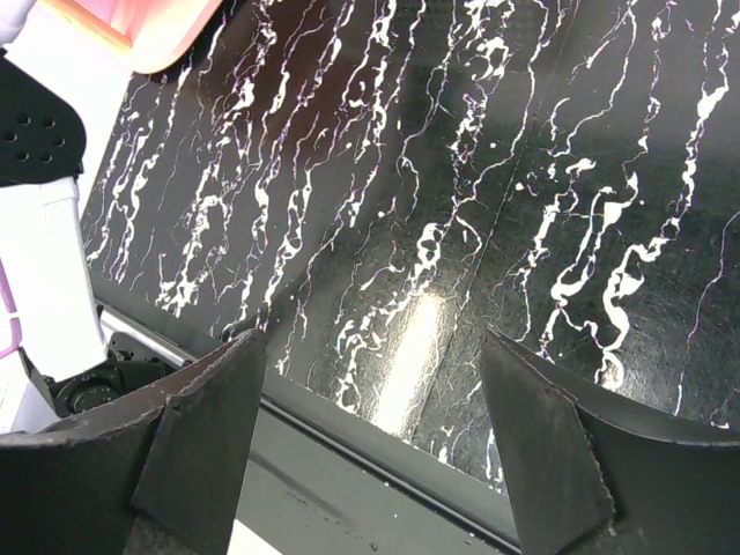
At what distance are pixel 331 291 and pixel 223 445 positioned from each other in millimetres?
366

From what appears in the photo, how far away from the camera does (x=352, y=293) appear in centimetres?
46.4

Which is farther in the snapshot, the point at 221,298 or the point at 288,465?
the point at 221,298

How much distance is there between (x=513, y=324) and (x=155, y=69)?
1.894ft

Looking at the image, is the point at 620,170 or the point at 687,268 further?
the point at 620,170

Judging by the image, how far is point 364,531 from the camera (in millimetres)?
422

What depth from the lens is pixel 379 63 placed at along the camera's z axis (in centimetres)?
48.7

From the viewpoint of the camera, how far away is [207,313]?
0.54m

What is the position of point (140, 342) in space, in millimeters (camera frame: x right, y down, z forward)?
(-300, 77, 576)

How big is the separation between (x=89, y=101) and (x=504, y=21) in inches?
23.38

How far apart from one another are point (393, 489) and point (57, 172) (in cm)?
37.5

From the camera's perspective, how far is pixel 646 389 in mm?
346

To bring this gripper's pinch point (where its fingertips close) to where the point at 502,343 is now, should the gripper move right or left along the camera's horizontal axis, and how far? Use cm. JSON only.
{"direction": "right", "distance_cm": 3.8}

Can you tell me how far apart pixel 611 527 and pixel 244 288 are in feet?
1.62

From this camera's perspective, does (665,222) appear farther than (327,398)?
No

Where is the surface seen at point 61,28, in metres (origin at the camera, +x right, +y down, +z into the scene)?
(-0.423, -0.344, 0.606)

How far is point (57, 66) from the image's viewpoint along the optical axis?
0.62 m

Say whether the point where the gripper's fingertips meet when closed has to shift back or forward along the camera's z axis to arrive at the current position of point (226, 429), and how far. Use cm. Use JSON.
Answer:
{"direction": "back", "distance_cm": 3.7}

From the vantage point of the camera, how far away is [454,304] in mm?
418

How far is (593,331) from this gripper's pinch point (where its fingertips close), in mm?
284

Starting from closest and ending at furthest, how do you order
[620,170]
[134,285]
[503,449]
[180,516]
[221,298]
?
[180,516]
[503,449]
[620,170]
[221,298]
[134,285]

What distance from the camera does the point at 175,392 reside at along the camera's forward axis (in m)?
0.09

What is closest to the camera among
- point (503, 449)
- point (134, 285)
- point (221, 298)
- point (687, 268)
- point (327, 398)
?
point (503, 449)

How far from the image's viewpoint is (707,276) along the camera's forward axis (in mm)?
340

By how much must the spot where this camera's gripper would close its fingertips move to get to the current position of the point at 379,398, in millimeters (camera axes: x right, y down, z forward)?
(7, 92, 288)

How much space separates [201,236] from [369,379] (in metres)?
0.29

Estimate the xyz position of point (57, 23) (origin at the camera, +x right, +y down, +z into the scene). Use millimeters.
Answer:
(-424, -346, 599)
